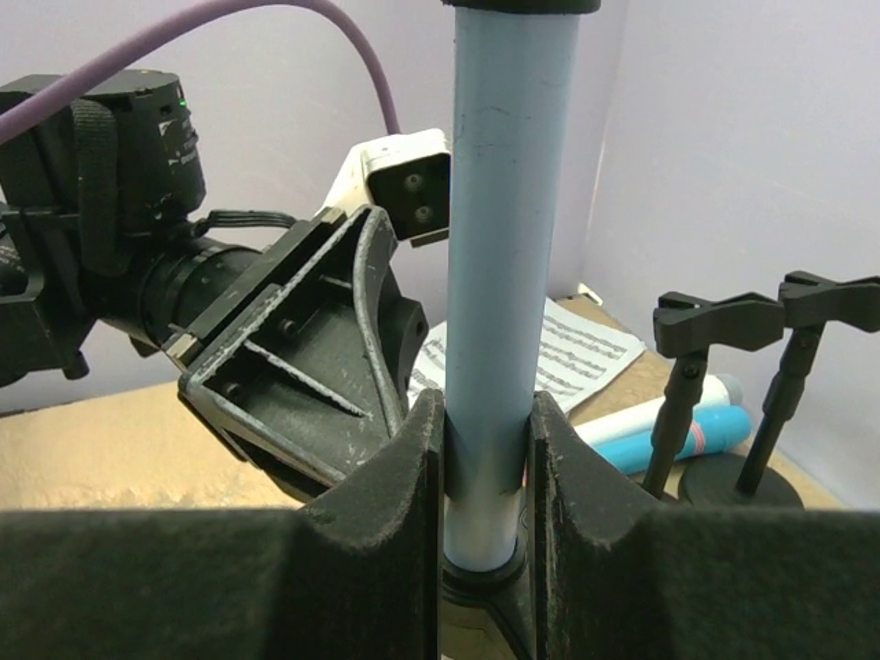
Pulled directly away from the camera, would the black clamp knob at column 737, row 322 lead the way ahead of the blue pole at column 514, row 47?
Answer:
yes
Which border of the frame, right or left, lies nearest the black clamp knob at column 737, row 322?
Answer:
right
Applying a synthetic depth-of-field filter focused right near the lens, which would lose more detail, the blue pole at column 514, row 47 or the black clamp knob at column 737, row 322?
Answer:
the black clamp knob
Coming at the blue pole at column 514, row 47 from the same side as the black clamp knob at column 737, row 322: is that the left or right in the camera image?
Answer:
right
